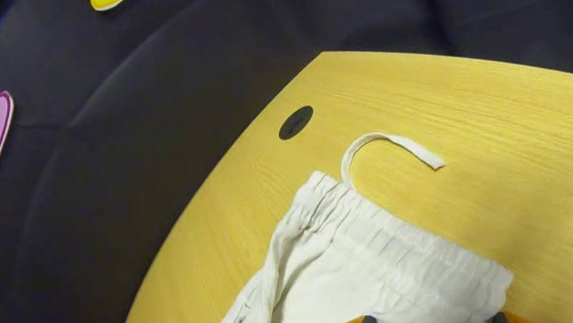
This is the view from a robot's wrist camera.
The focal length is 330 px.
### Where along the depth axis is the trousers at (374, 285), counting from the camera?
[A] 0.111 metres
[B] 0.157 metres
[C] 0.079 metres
B

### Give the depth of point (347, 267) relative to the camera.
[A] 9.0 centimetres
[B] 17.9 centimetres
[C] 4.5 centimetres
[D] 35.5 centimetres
B

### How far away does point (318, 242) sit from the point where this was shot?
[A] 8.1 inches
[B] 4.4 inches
A

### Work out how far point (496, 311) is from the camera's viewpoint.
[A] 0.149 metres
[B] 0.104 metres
B

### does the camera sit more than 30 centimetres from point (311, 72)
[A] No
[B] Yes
B

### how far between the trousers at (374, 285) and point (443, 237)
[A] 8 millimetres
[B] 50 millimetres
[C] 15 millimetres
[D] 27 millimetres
B

